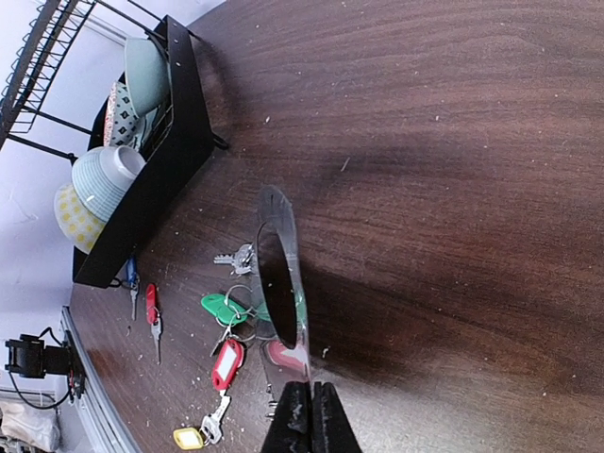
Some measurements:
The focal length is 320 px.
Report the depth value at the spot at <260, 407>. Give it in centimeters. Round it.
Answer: About 21 centimeters.
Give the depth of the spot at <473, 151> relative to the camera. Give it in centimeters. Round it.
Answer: About 16 centimeters.
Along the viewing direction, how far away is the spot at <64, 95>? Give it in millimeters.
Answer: About 597 millimeters.
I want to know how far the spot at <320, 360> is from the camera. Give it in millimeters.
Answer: About 189 millimeters.
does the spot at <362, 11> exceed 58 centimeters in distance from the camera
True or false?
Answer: False.
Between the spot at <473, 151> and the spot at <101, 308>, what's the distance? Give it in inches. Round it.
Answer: About 22 inches.
